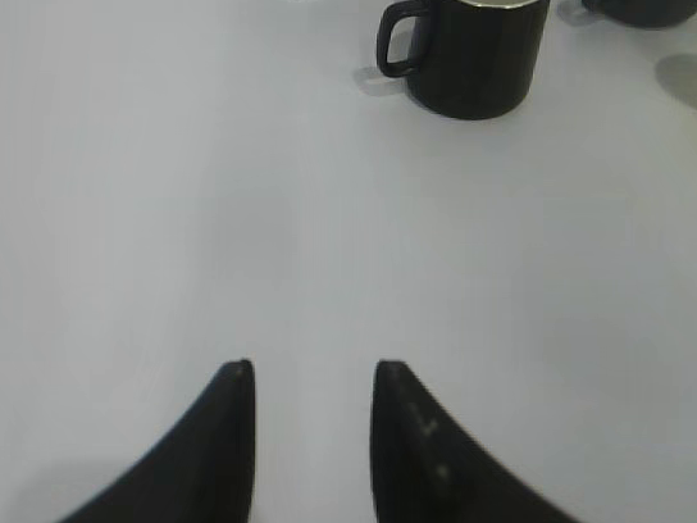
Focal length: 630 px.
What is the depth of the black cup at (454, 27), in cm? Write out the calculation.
Actual span ≈ 10.5 cm
Edges: (385, 11), (539, 47)
Span in the image = √((539 − 385)² + (47 − 11)²) = 158 px
Distance from the camera = focal length × actual span / span in the image = 630 × 10.5 / 158 = 41.9 cm
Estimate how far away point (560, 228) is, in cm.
37.8
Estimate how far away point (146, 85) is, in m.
0.480
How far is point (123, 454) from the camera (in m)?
0.290
